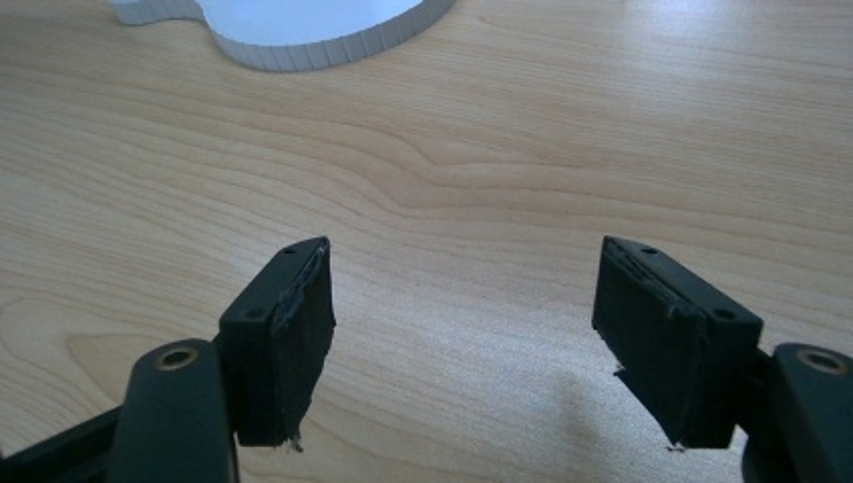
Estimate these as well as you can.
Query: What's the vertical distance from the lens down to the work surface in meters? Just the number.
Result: 0.136
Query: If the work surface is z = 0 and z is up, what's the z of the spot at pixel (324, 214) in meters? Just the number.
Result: 0.000
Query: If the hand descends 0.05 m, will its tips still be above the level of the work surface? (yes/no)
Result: no
